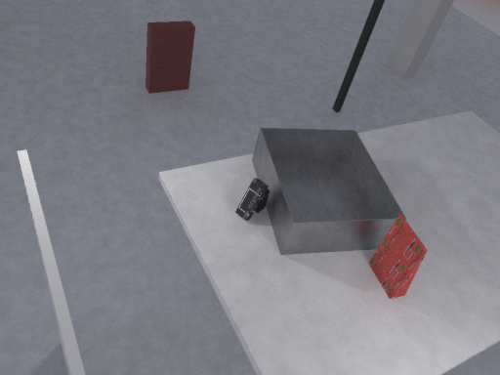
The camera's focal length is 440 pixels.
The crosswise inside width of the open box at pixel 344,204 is 12.1 inches.
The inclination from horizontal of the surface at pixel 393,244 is 90°.
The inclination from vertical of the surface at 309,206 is 90°.
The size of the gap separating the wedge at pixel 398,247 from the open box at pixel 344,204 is 1.4 inches.
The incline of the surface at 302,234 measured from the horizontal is 90°.
